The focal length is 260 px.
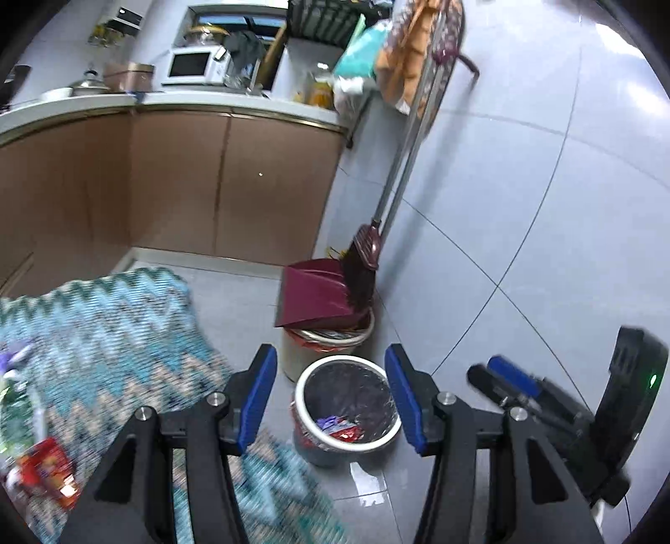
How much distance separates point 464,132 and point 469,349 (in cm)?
47.8

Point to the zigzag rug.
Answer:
[112,334]

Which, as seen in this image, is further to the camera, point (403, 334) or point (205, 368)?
point (403, 334)

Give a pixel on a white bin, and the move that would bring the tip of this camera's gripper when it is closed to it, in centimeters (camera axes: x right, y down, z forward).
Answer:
(387, 435), offset (11.6, 28.4, 32.3)

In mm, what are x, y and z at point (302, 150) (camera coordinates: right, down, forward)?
(-110, -497, 887)

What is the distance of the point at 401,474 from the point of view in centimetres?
52.1

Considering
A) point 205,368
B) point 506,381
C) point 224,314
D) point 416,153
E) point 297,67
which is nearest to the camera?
point 506,381

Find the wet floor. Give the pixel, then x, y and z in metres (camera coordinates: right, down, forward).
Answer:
(369, 485), at (0.105, 0.579, 0.554)

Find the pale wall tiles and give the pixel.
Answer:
(541,186)

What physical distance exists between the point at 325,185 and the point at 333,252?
0.964ft

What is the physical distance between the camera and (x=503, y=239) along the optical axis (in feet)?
1.219

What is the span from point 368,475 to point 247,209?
41.27 inches

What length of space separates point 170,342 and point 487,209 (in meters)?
0.559

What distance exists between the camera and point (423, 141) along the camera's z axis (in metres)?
0.623

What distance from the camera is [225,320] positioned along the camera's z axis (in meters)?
0.924

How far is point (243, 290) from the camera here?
1095 millimetres

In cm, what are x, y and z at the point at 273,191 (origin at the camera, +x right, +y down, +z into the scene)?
(-23.2, -35.9, 96.5)

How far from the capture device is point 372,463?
61.8cm

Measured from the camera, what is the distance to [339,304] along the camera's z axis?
0.691 metres

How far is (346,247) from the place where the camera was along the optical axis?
3.048 feet

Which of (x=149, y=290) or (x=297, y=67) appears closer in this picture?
(x=149, y=290)
